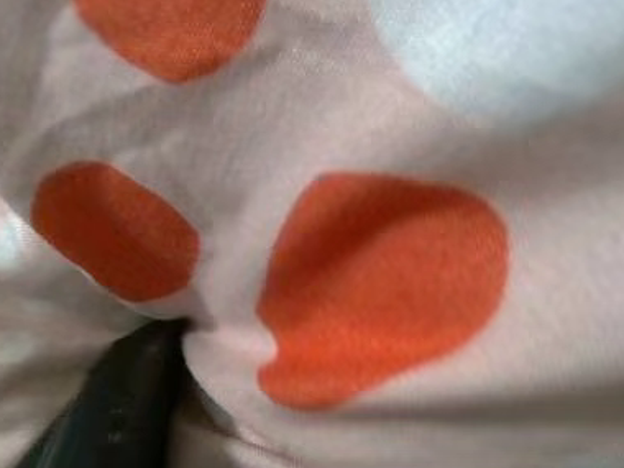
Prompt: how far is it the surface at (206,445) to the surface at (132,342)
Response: 18 millimetres

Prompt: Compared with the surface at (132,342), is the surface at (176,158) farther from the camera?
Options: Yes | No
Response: No

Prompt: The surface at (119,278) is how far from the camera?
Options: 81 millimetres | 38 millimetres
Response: 81 millimetres

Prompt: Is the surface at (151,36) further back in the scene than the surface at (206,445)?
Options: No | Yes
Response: No

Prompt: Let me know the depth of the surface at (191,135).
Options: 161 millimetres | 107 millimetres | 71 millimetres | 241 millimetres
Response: 71 millimetres

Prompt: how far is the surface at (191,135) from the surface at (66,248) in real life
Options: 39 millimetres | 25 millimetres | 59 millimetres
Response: 25 millimetres

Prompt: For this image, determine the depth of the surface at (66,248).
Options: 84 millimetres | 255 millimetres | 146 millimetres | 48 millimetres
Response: 84 millimetres

